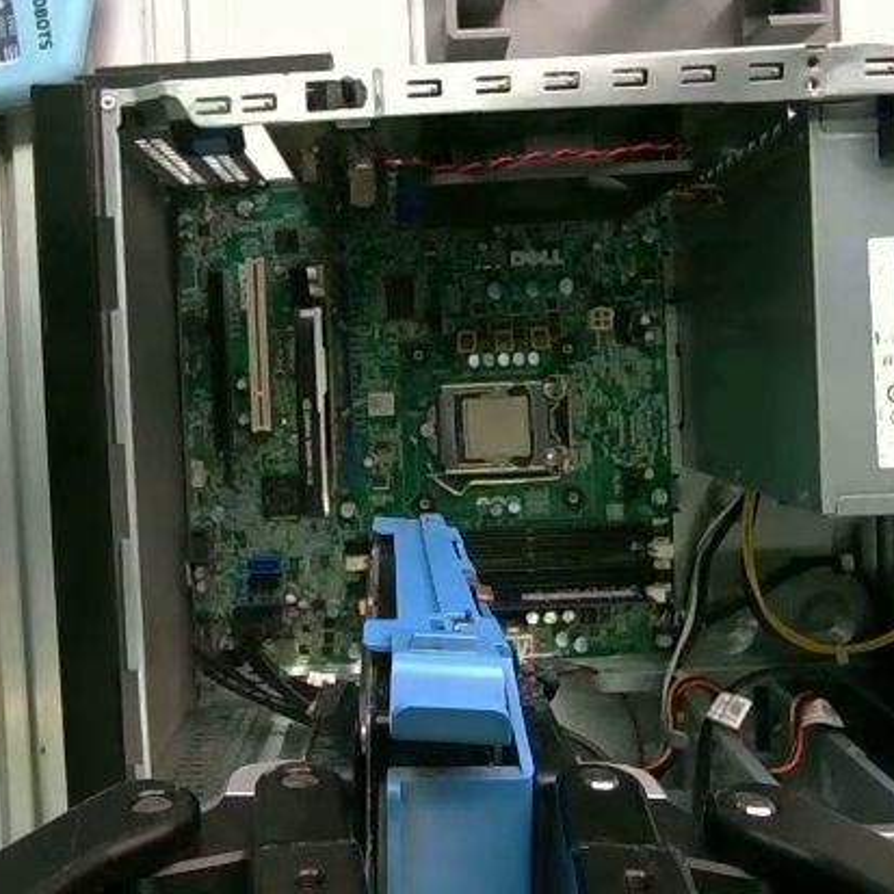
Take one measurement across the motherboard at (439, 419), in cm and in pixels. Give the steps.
Real size ≈ 24.2 cm
Edge pixels: (186, 429), (666, 411)
Size in pixels = sqrt((666 - 186)^2 + (429 - 411)^2) = 480 px
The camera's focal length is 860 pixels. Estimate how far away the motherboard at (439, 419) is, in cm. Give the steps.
Distance = focal length * real size / size in pixels = 860 * 24.2 / 480 = 43.4 cm
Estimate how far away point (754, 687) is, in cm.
42.7
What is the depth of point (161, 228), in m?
0.411
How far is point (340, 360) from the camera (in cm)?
39.1
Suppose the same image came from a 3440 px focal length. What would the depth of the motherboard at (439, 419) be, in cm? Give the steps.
Distance = focal length * real size / size in pixels = 3440 * 24.2 / 480 = 173.4 cm
